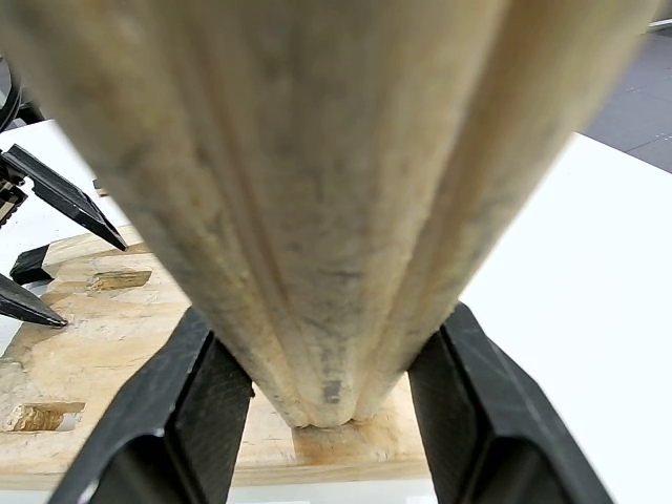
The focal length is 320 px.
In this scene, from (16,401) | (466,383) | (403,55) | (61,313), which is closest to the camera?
(403,55)

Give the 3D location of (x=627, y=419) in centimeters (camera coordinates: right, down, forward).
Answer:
(12.3, 6.2, 13.2)

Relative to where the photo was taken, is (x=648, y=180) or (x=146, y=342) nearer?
(x=146, y=342)

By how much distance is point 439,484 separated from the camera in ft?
0.21

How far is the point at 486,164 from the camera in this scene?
39 mm

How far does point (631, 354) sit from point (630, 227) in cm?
9.3

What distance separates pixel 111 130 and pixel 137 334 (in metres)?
0.17

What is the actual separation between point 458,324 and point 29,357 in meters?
0.22

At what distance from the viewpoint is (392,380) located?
0.261ft

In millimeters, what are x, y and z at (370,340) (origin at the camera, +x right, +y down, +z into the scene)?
(7, 13, 62)

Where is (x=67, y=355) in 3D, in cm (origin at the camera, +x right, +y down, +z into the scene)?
(-13.9, 4.4, 16.7)

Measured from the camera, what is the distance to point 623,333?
0.510 ft

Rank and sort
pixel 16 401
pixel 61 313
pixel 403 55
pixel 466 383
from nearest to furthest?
1. pixel 403 55
2. pixel 466 383
3. pixel 16 401
4. pixel 61 313

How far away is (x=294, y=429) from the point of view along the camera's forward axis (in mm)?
114

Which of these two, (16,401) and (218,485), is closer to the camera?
(218,485)

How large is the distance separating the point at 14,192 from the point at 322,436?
0.24 meters

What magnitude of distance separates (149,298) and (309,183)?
0.19 metres

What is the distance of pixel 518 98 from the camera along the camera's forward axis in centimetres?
3.4

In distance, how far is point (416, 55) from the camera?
31mm

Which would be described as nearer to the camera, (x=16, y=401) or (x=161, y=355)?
(x=161, y=355)

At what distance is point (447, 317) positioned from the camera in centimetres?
6.7

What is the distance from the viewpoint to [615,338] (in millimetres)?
154
